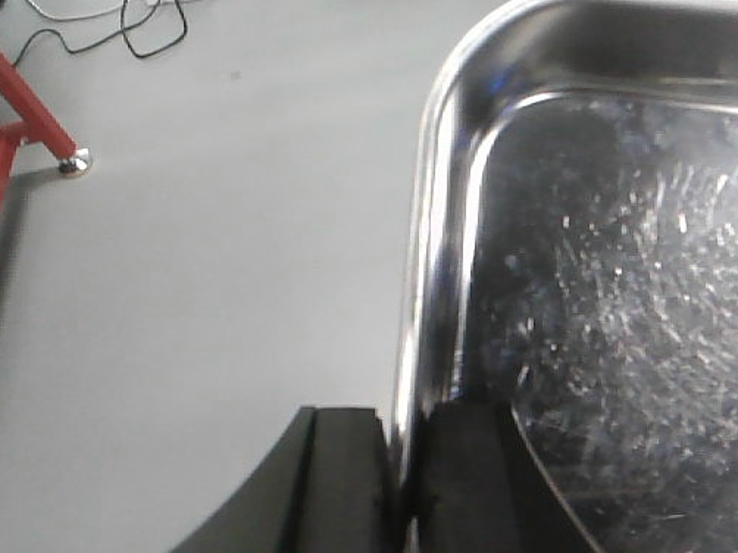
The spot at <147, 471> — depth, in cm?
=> 121.7 cm from the camera.
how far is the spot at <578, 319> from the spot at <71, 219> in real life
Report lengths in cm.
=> 161.0 cm or so.
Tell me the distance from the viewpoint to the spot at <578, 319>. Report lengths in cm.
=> It's about 15.6 cm away.
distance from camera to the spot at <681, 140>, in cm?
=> About 16.0 cm from the camera.
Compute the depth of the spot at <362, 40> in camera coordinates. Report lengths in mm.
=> Around 1949 mm.
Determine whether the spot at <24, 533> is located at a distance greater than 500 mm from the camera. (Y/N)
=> Y.
